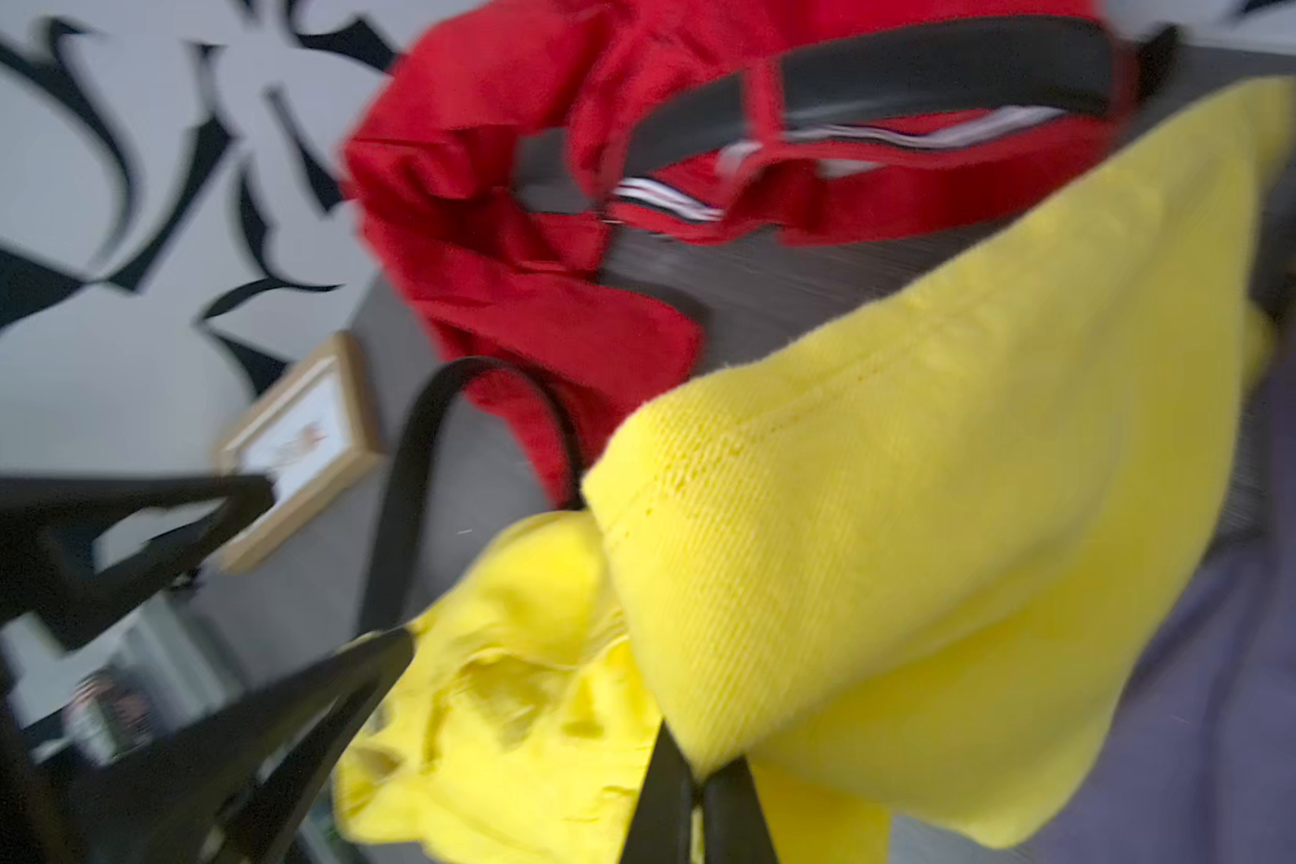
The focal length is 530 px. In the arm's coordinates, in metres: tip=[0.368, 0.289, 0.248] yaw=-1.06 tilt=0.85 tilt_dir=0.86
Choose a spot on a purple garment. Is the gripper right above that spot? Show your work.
Purple garment: at (1289, 776)
Where the gripper would land: (858, 660)
Error right in the image ≈ 0.178 m
Error up in the image ≈ -0.038 m
Image right, in the arm's axes = (cos(yaw), sin(yaw)) = (cos(-1.06), sin(-1.06)) = (0.489, -0.872)
Image up, in the arm's axes = (-sin(yaw), cos(yaw)) = (0.872, 0.489)
Move = error right × image right + error up × image up = 0.178 × (0.489, -0.872) + (-0.038) × (0.872, 0.489) = (0.054, -0.174) m
Goal = tip + move = (0.368, 0.289) + (0.054, -0.174) = (0.422, 0.115) m
Distance to move = √(0.054² + (-0.174)²) = 0.182 m
Lined up (within 0.02 m)? 0.182 ≥ 0.02, so no
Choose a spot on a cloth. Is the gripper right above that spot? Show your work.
Cloth: at (496, 284)
Where the gripper would land: (858, 660)
Error right in the image ≈ -0.252 m
Error up in the image ≈ 0.256 m
Image right, in the arm's axes = (cos(yaw), sin(yaw)) = (cos(-1.06), sin(-1.06)) = (0.489, -0.872)
Image up, in the arm's axes = (-sin(yaw), cos(yaw)) = (0.872, 0.489)
Move = error right × image right + error up × image up = -0.252 × (0.489, -0.872) + 0.256 × (0.872, 0.489) = (0.100, 0.345) m
Goal = tip + move = (0.368, 0.289) + (0.100, 0.345) = (0.468, 0.634) m
Distance to move = √(0.100² + 0.345²) = 0.359 m
Lined up (within 0.02 m)? 0.359 ≥ 0.02, so no
